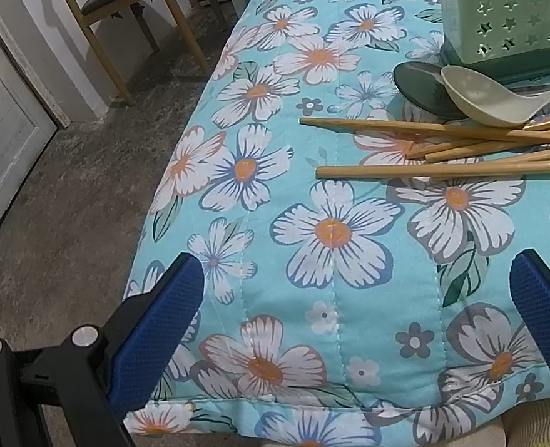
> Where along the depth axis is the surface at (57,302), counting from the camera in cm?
Approximately 93.5 centimetres.
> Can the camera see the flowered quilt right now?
Yes.
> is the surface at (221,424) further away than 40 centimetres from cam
No.
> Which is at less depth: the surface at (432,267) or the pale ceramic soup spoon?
The surface at (432,267).
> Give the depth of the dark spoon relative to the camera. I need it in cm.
Approximately 20.3 centimetres.
